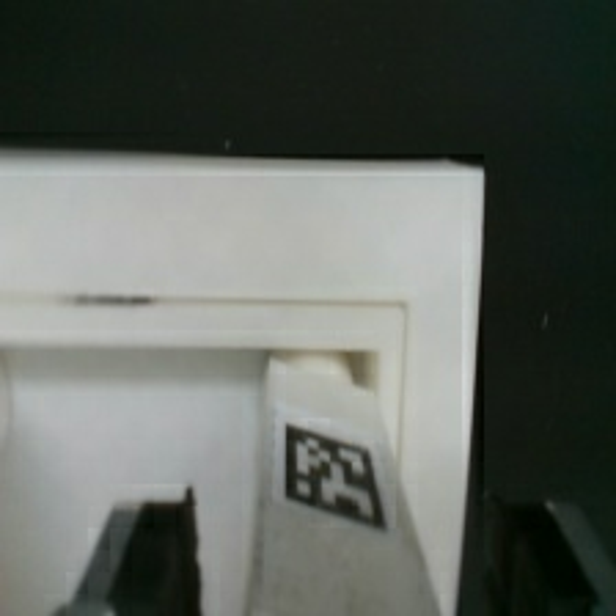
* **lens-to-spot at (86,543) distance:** 6.1in.
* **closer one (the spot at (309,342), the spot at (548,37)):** The spot at (309,342).
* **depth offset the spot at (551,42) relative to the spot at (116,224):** 1.2in.
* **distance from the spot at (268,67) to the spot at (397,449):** 3.1in.
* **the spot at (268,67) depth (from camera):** 5.5in.
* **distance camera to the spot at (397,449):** 5.1in.
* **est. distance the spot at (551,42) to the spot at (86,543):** 7.4in.
